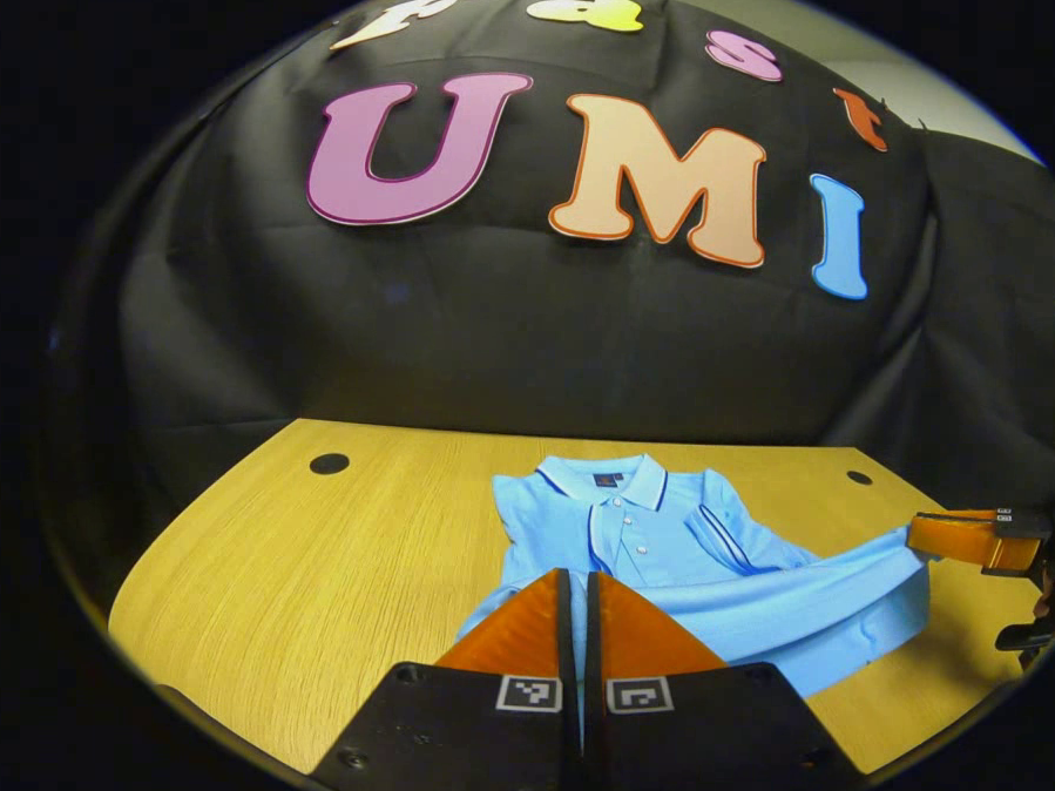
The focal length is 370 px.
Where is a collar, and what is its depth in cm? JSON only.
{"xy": [565, 472], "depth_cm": 43.7}
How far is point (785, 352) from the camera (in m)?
0.564
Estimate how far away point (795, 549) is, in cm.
31.8
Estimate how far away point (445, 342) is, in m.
0.471
